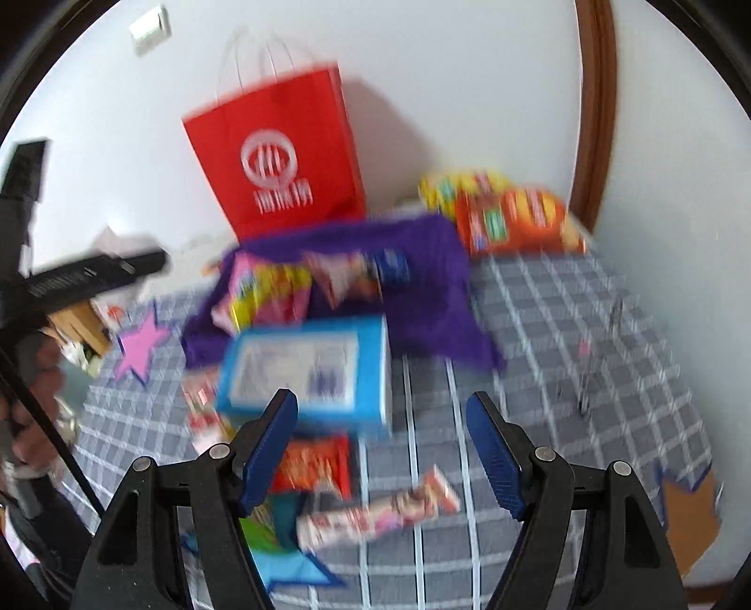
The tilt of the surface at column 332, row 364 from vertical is 87°.
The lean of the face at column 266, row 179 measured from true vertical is 3°.
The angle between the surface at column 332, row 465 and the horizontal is 20°.
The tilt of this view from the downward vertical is 44°.
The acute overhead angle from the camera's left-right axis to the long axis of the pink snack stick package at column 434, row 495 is 23°.
